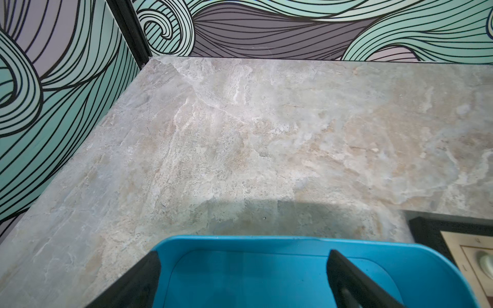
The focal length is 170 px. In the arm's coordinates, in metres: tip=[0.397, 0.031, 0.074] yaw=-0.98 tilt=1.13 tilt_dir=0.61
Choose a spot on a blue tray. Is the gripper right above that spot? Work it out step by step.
Blue tray: at (216, 271)
Where the gripper would land: (245, 274)
Offset right in the image ≈ -0.025 m
Offset up in the image ≈ 0.002 m
Image right, in the arm's axes = (cos(yaw), sin(yaw)) = (cos(-0.98), sin(-0.98)) = (0.557, -0.830)
Image up, in the arm's axes = (-sin(yaw), cos(yaw)) = (0.830, 0.557)
Move = offset right × image right + offset up × image up = -0.025 × (0.557, -0.830) + 0.002 × (0.830, 0.557) = (-0.012, 0.022) m
Goal = tip + move = (0.397, 0.031) + (-0.012, 0.022) = (0.385, 0.053) m
Distance to move = √((-0.012)² + 0.022²) = 0.025 m
Lined up (within 0.02 m)? 0.025 ≥ 0.02, so no
